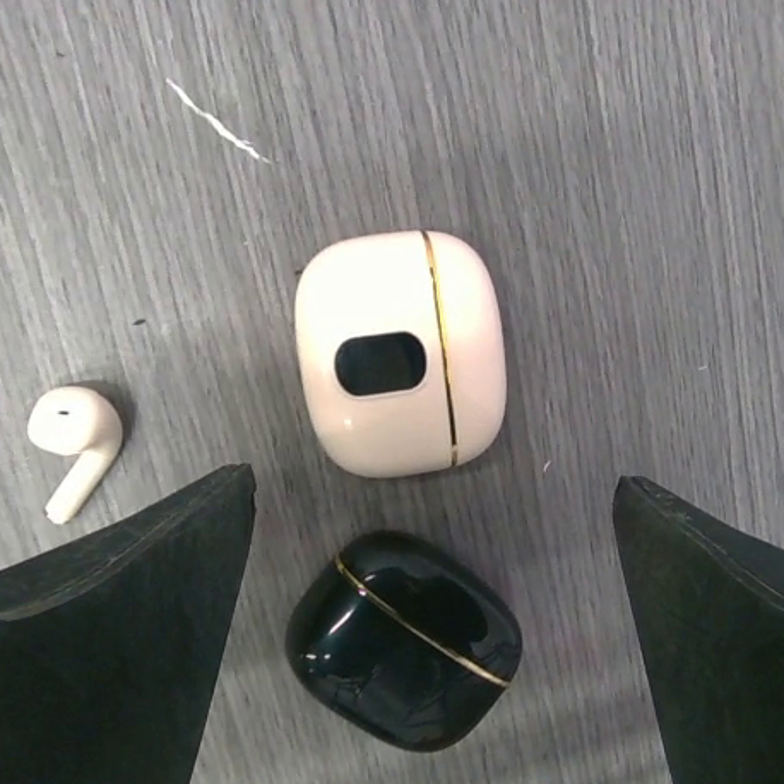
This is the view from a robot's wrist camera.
Could you tell me the width of the black case at (406, 639)?
A) 1.1 centimeters
B) 2.4 centimeters
C) 5.1 centimeters
C
I need the width of the white case at (399, 351).
A) 2.1 centimeters
B) 9.1 centimeters
C) 19.1 centimeters
D) 4.3 centimeters
D
Tell me how far into the scene the black case at (406, 639) sits, measured from the camera.
A) 9.1 centimeters
B) 41.6 centimeters
C) 25.1 centimeters
D) 15.1 centimeters
D
distance from camera to the white case at (399, 351)?
A) 13.9 centimeters
B) 5.2 centimeters
C) 8.5 centimeters
D) 3.2 centimeters
A
